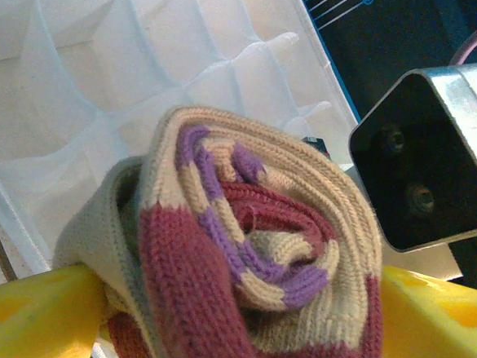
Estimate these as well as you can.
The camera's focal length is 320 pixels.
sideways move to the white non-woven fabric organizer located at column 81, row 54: left: 5 in
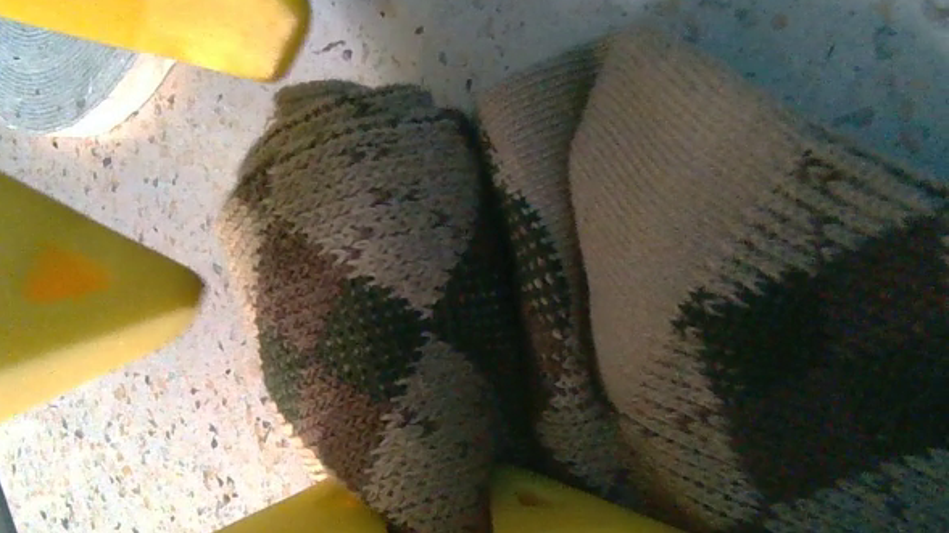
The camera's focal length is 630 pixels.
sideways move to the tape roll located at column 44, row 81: left: 4 in
